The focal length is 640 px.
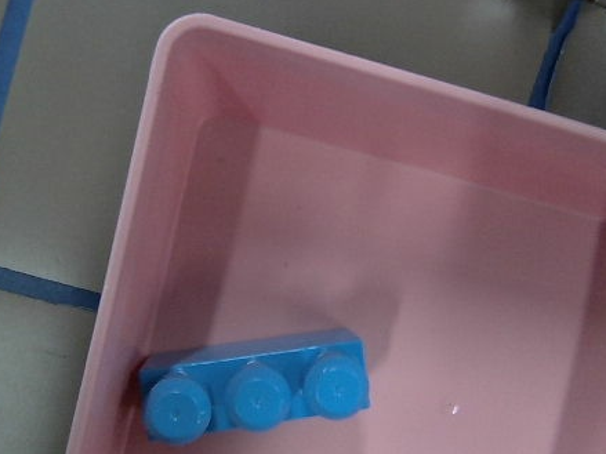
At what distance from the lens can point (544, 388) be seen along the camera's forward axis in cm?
32.3

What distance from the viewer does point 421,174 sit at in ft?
1.036

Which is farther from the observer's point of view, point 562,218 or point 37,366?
point 562,218

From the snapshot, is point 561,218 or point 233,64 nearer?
point 233,64

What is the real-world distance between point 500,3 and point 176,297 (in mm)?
215

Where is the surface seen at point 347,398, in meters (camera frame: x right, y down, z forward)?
(0.017, 0.068, 0.250)

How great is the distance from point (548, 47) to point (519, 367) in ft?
0.535

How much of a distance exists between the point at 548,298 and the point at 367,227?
0.101 metres

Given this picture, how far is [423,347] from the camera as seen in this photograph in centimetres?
31.5

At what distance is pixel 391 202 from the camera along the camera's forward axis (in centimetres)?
31.4

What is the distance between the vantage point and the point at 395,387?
31.3 cm

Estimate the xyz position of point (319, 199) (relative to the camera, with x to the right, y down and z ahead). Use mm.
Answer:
(8, -13, 309)

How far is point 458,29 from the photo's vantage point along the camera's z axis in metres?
0.321

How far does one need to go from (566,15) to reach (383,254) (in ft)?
0.501

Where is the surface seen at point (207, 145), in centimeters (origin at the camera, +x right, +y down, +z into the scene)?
(-4.4, -3.8, 30.3)

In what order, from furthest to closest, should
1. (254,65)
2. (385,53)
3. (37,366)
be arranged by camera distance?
1. (385,53)
2. (37,366)
3. (254,65)

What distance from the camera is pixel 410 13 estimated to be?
318 millimetres

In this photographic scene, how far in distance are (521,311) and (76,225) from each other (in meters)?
0.220

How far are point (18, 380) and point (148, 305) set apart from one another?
0.072m

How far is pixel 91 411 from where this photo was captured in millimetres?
202

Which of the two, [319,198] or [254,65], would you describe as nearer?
[254,65]

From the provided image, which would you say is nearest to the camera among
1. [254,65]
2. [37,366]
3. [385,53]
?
[254,65]

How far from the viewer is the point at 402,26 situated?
12.50 inches
